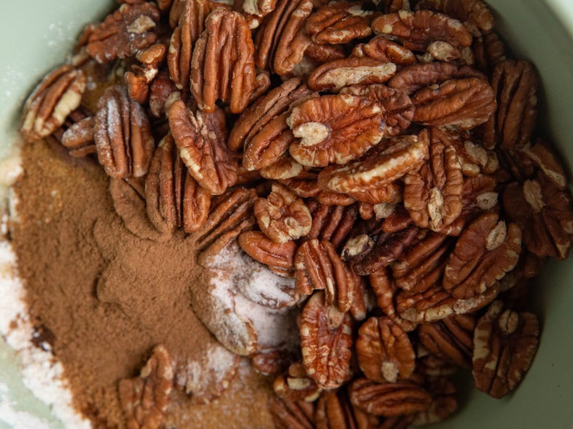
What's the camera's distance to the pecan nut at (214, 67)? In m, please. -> 0.255 meters
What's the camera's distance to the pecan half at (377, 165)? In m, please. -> 0.246 meters
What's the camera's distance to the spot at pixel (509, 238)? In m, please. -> 0.256 meters
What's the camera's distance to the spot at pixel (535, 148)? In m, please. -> 0.249 meters
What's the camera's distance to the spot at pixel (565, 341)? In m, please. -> 0.243 meters
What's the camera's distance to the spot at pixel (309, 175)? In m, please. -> 0.264 meters
